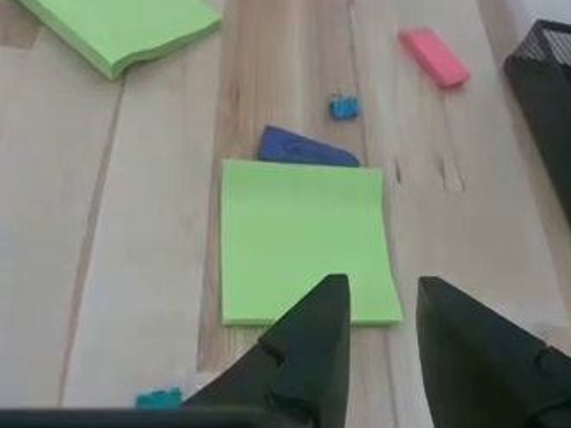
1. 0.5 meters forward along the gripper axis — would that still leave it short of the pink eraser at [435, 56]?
nope
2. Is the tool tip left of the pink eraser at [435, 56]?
yep
